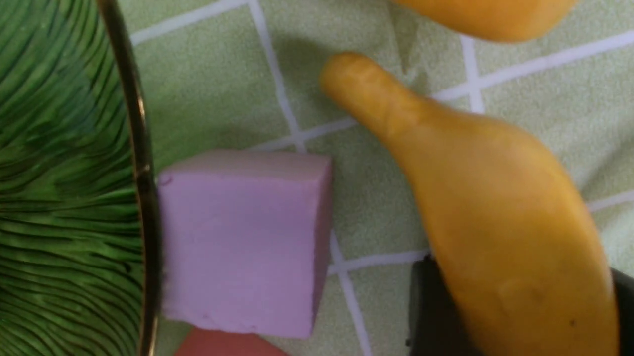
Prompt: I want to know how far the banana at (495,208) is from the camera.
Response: about 9 centimeters

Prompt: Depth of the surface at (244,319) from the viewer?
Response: about 10 centimeters

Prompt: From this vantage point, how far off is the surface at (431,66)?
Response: about 12 centimeters

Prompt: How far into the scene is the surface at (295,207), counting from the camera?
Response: about 9 centimeters

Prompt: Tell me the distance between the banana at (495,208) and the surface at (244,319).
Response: about 6 centimeters

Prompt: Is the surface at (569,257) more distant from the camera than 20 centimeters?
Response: no

